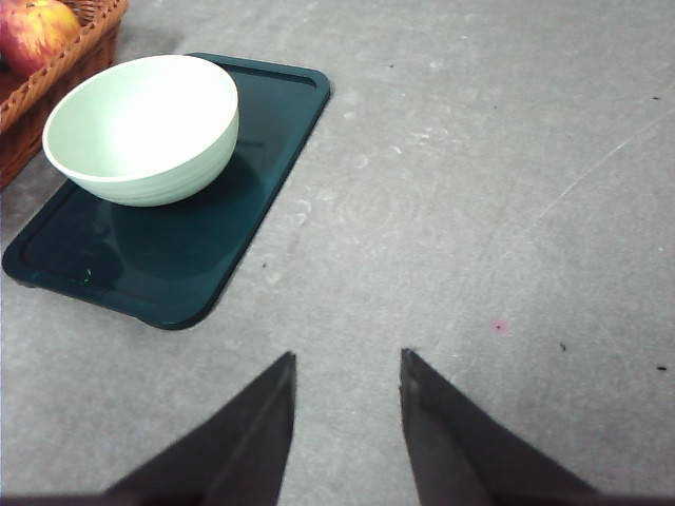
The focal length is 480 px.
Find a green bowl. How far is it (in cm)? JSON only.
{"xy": [146, 127], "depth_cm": 38.4}
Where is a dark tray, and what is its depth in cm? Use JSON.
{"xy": [258, 189], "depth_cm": 36.2}
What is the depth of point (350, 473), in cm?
25.0
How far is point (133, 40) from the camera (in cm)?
49.9
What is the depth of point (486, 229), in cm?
33.3
